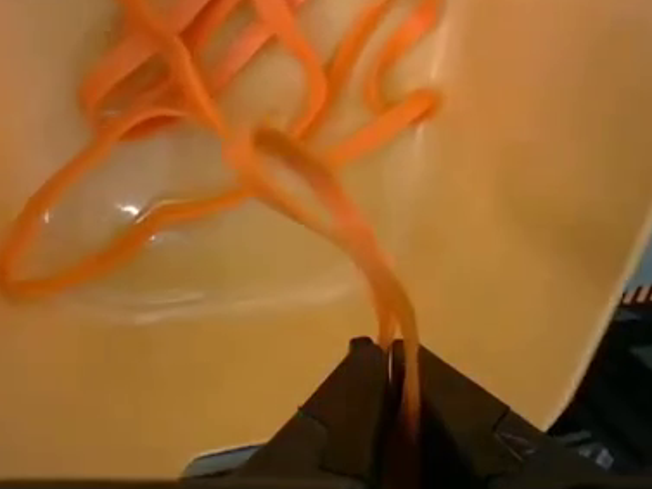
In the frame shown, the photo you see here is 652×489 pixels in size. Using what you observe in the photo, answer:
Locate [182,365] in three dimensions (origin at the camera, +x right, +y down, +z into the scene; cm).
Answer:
(-4.2, 3.6, 16.5)

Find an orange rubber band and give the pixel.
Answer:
[350,251]

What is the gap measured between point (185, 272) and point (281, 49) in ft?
0.232

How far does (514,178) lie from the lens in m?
0.146

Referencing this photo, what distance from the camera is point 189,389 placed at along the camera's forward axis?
0.160 metres

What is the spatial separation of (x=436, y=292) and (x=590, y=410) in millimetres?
112

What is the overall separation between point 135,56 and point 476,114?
0.297 feet

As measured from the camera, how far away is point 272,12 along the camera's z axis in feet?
0.463

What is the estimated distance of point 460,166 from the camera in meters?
0.166

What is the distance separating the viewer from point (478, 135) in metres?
0.158

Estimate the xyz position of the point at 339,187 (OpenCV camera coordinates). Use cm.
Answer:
(0.4, -1.7, 17.3)

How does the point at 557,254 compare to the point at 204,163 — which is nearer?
the point at 557,254

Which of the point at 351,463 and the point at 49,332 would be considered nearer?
the point at 351,463

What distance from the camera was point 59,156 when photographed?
0.468 ft

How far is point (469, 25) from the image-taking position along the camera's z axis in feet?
0.511

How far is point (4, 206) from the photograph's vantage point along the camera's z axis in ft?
0.456

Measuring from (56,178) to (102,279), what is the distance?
0.032 metres

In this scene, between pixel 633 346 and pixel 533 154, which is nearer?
pixel 533 154
